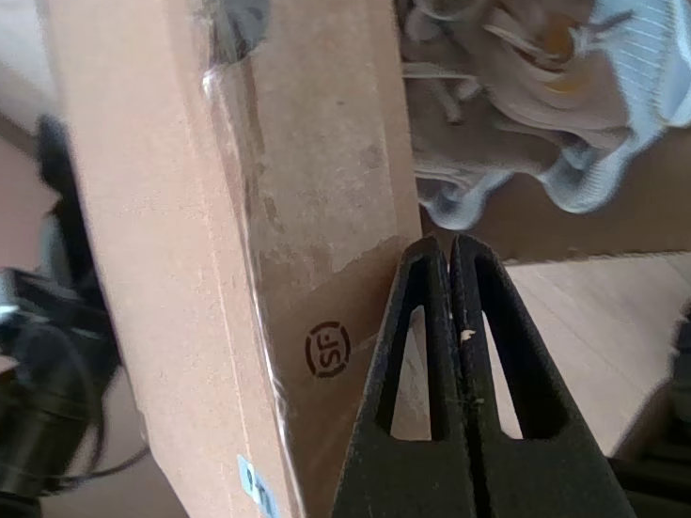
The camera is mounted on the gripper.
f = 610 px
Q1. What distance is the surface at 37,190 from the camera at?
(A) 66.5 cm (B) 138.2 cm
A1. (B) 138.2 cm

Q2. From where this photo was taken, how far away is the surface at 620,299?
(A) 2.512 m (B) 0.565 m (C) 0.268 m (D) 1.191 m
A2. (B) 0.565 m

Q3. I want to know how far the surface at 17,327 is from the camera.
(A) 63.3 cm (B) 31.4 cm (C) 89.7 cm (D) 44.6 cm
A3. (D) 44.6 cm

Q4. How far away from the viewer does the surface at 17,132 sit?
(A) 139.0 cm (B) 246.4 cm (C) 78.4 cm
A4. (A) 139.0 cm

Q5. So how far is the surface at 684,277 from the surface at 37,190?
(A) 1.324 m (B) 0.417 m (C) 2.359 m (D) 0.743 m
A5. (A) 1.324 m

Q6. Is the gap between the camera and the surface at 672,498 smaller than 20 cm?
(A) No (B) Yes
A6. (A) No

